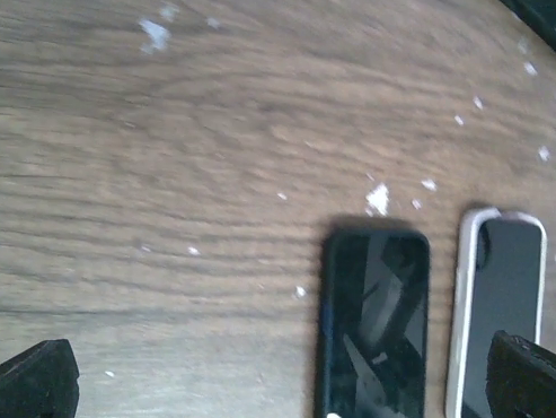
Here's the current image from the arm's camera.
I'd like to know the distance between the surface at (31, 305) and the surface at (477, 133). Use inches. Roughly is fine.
They're about 12 inches apart.
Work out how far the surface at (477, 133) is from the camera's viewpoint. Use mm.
Approximately 317 millimetres.
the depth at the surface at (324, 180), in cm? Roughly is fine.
27 centimetres or so.
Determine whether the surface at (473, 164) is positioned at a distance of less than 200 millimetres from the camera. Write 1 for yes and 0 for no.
0
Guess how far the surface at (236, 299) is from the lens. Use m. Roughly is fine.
I'd estimate 0.25 metres.
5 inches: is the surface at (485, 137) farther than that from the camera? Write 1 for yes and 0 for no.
1
